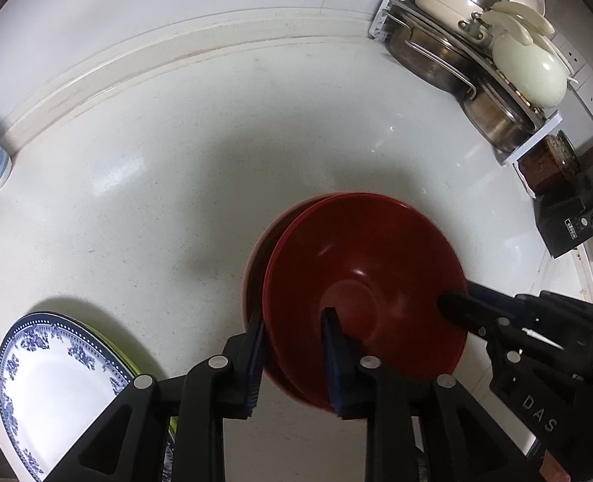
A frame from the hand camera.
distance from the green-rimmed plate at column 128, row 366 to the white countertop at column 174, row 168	169 mm
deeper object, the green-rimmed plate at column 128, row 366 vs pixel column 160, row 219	pixel column 160, row 219
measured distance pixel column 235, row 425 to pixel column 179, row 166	218 mm
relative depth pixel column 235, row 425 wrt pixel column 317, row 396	46 mm
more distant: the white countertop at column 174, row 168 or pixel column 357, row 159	pixel column 357, row 159
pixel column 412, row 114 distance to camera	304 mm
